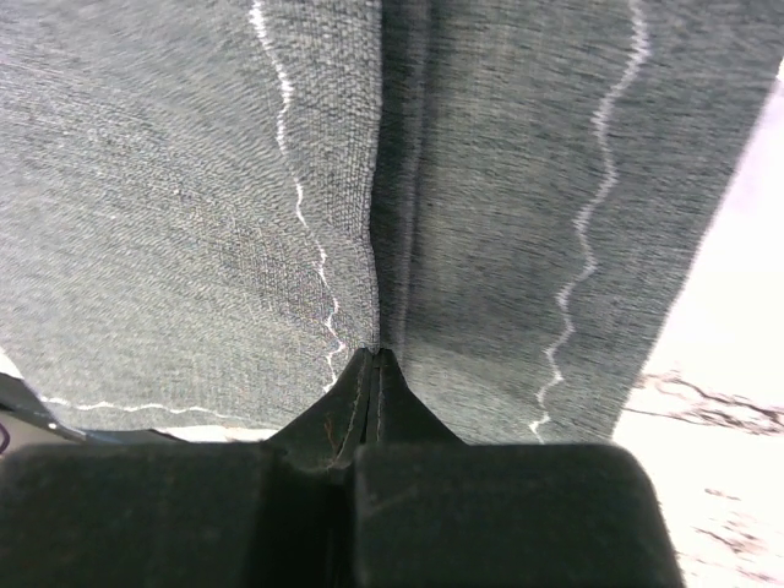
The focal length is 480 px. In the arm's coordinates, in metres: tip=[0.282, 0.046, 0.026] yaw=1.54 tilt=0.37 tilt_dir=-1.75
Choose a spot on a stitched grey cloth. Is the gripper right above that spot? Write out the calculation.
Stitched grey cloth: pixel (167, 299)
Going straight down, the gripper lands at: (388, 334)
Gap right in the image ≈ -0.088 m
Gap up in the image ≈ -0.012 m, after correcting for the viewing angle (in raw pixels, the point is above the landing spot)
Image right, in the arm's axes = (cos(yaw), sin(yaw)) = (cos(1.54), sin(1.54)) = (0.031, 1.000)
Image up, in the arm's axes = (-sin(yaw), cos(yaw)) = (-1.000, 0.031)
Move = gap right × image right + gap up × image up = -0.088 × (0.031, 1.000) + (-0.012) × (-1.000, 0.031) = (0.009, -0.088) m
Goal = tip + move = (0.282, 0.046) + (0.009, -0.088) = (0.291, -0.042) m
Distance to move = √(0.009² + (-0.088)²) = 0.088 m
Lined up (within 0.02 m)? 0.088 ≥ 0.02, so no
